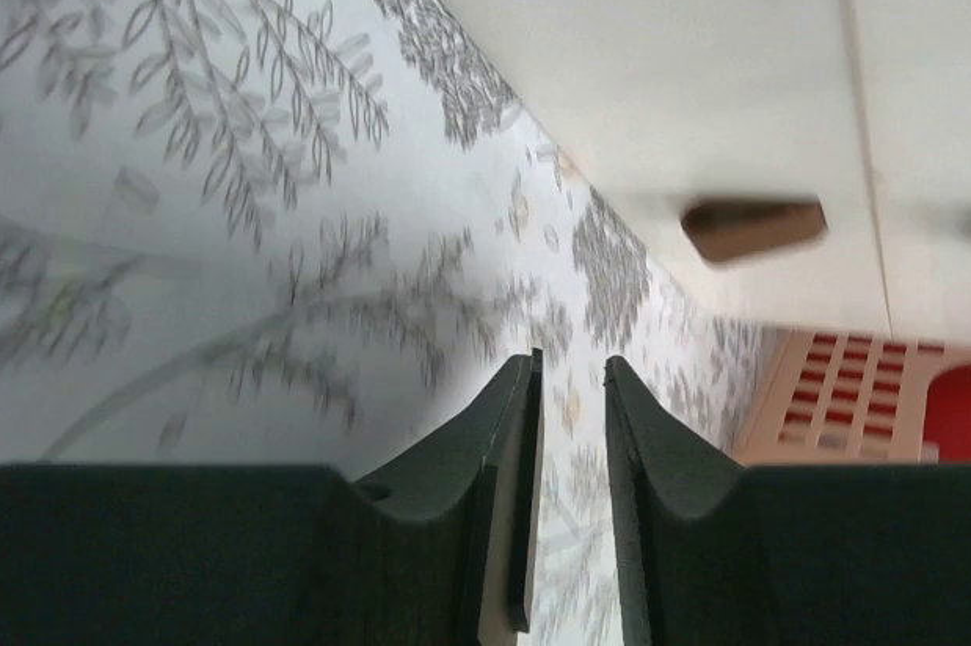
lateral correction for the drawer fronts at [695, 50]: right
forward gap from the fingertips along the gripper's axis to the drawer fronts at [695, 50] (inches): 1.3
